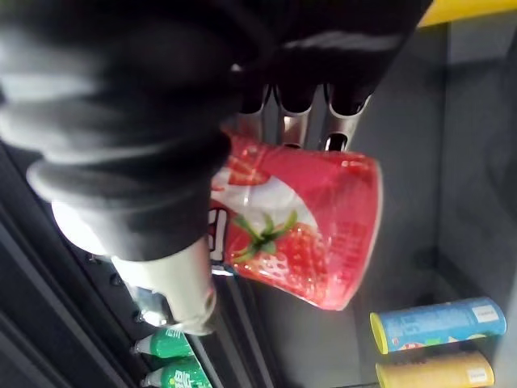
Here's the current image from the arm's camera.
Question: The gum canister located at (465, 319) length in centimeters? Tell me briefly.
Answer: Best guess, 21cm.

Question: How far from the camera would you say the gum canister located at (465, 319) is in centimeters? Tell me briefly.
Answer: Maybe 39cm.

